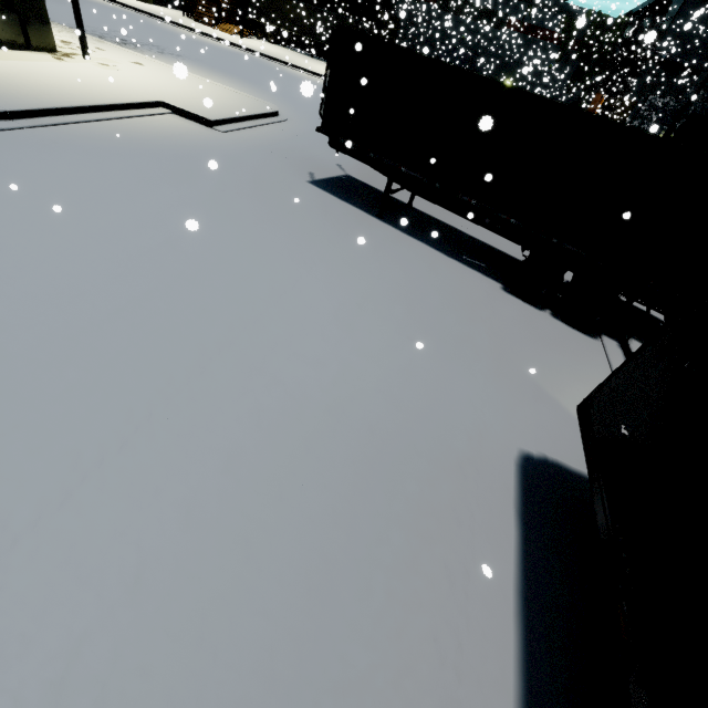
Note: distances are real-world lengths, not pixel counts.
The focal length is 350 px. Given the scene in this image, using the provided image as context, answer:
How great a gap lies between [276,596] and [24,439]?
2.94 metres

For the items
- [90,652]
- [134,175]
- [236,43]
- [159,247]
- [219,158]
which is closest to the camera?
[90,652]

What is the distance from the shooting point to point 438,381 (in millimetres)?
5676

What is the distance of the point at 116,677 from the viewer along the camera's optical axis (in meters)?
2.54

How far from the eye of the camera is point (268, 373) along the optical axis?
4.93 m

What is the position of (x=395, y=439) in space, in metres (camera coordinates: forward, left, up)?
(4.65, -0.54, -1.13)

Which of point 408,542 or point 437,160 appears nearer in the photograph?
point 408,542

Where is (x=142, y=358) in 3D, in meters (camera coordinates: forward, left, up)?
(4.58, 2.74, -0.06)

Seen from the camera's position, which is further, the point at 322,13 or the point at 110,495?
the point at 322,13

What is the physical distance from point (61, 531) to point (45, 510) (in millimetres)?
263

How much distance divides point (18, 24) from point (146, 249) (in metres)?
13.6

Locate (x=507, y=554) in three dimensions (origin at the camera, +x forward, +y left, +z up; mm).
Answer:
(3900, -1688, -2212)

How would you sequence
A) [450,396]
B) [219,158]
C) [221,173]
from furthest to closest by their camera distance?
[219,158]
[221,173]
[450,396]

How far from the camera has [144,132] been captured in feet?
34.2

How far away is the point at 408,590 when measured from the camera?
3.40m

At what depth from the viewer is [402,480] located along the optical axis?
425 centimetres

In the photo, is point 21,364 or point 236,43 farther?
point 236,43

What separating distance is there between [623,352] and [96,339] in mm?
9768

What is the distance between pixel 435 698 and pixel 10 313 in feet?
20.8

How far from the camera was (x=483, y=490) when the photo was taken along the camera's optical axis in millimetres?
4414

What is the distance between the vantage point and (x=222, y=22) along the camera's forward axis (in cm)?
3316

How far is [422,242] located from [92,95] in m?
11.0

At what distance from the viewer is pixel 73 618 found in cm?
271
